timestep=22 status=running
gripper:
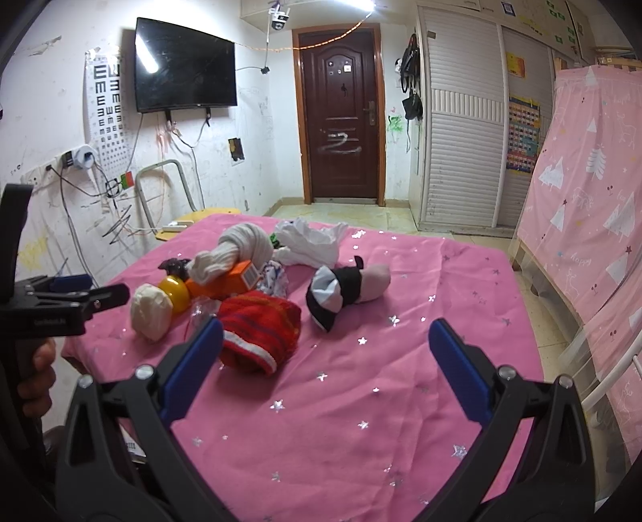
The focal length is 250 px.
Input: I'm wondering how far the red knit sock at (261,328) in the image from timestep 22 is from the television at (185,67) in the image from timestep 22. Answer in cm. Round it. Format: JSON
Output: {"answer_cm": 154}
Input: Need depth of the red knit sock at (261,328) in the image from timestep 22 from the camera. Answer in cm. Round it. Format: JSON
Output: {"answer_cm": 19}
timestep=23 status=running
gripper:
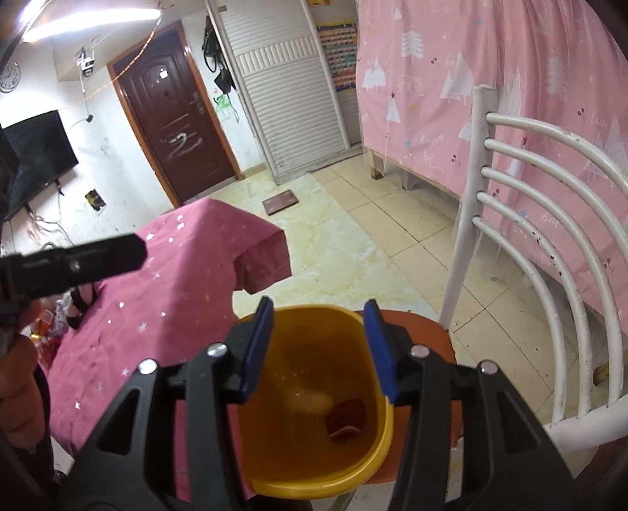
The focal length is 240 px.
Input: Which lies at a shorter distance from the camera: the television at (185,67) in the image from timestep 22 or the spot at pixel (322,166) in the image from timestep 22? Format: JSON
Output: {"answer": "television at (185,67) in the image from timestep 22"}
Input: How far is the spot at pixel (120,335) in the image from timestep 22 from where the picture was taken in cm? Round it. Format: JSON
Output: {"answer_cm": 20}
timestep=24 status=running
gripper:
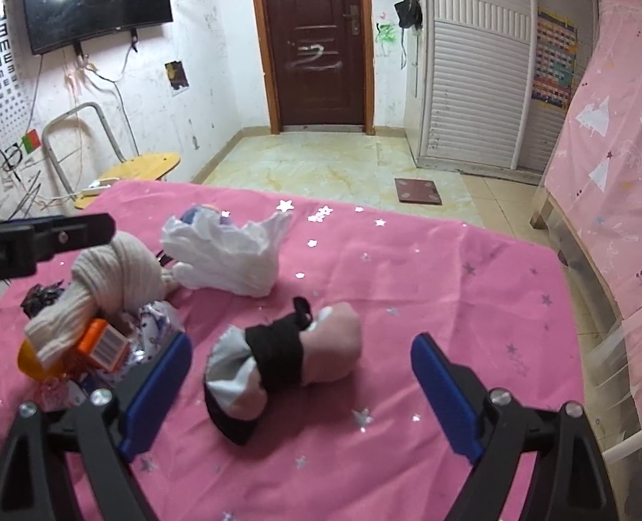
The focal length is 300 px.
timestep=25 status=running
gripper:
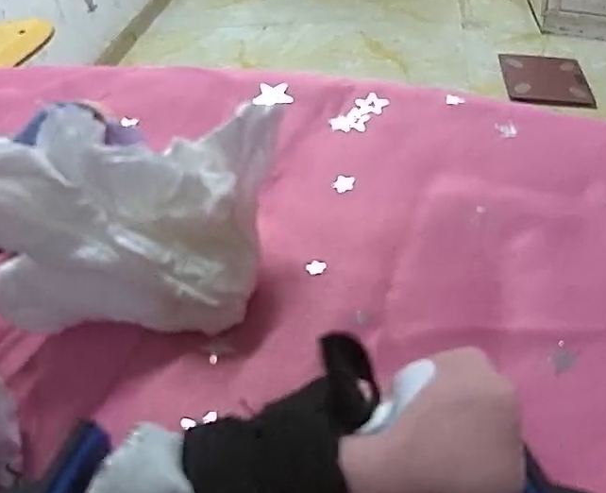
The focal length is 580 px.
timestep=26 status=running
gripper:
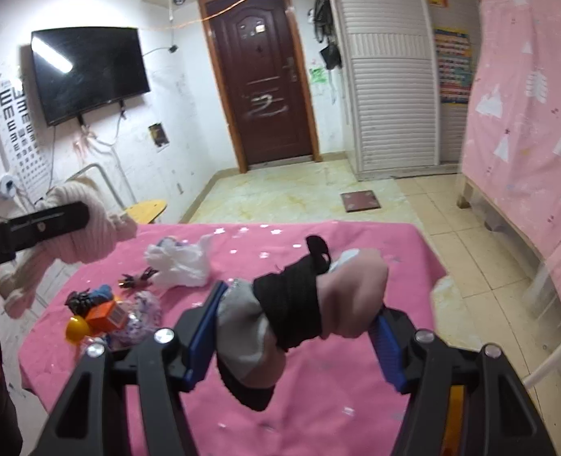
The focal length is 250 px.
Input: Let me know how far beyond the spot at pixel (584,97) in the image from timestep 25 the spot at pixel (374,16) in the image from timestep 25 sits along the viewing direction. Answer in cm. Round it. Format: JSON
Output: {"answer_cm": 46}
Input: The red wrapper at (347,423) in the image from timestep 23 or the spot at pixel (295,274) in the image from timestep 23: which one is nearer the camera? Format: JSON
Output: {"answer": "red wrapper at (347,423) in the image from timestep 23"}
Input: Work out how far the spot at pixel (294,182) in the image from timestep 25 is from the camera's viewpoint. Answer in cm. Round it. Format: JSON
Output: {"answer_cm": 19}
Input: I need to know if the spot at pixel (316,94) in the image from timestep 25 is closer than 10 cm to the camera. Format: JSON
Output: {"answer": false}
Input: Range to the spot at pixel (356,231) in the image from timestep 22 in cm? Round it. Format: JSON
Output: {"answer_cm": 39}
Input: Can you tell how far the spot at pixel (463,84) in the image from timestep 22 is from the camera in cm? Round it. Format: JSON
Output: {"answer_cm": 137}
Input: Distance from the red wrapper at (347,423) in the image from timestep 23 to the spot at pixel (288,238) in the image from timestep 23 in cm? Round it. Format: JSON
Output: {"answer_cm": 125}
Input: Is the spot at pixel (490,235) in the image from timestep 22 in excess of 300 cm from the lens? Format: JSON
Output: {"answer": false}
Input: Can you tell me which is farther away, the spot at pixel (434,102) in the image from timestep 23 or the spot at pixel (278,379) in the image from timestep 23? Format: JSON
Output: {"answer": "spot at pixel (434,102) in the image from timestep 23"}
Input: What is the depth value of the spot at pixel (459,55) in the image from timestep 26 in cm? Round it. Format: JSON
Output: {"answer_cm": 129}
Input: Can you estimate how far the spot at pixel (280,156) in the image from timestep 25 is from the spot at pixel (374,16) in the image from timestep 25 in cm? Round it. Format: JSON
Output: {"answer_cm": 193}
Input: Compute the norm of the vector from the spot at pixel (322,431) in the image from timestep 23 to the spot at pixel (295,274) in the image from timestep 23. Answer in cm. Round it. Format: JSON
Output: {"answer_cm": 96}
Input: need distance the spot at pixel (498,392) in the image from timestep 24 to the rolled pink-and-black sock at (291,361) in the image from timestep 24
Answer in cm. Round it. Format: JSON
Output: {"answer_cm": 10}
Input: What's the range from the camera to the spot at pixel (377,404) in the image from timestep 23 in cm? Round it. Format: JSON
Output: {"answer_cm": 30}
